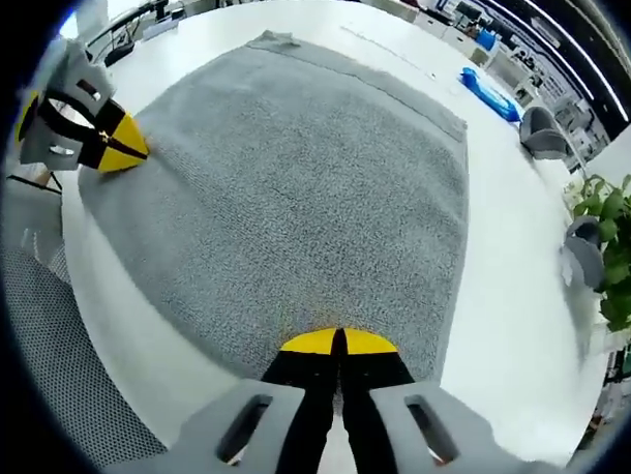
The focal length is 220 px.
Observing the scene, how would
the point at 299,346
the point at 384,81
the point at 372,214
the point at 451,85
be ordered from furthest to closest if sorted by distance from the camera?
the point at 451,85
the point at 384,81
the point at 372,214
the point at 299,346

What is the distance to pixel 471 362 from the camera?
0.119 meters

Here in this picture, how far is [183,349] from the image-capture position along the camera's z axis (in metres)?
0.103

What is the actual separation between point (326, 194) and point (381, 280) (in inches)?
2.67

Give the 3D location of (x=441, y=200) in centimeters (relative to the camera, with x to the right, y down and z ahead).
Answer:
(10.6, -3.1, 16.2)

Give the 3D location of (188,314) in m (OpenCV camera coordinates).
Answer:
(-0.074, 0.044, 0.105)

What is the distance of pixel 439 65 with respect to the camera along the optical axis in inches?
12.80

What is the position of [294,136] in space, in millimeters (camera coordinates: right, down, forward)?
(-18, -81, 162)

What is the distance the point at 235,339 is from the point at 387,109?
0.247 metres

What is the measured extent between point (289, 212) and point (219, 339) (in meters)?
0.089

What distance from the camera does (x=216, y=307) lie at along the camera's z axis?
11.1 centimetres

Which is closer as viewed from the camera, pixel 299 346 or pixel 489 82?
pixel 299 346

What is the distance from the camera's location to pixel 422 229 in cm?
14.9

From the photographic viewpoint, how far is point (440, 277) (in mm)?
139

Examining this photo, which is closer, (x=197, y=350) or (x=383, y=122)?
(x=197, y=350)

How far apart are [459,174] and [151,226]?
274 millimetres

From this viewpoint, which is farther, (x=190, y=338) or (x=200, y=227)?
(x=200, y=227)

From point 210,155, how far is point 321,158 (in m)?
0.085

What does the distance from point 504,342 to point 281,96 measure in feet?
1.042

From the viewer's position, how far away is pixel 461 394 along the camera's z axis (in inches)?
4.27

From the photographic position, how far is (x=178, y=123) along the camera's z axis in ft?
0.502

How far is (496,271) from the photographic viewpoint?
0.151 meters

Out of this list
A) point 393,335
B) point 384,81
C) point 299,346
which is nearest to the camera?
point 299,346
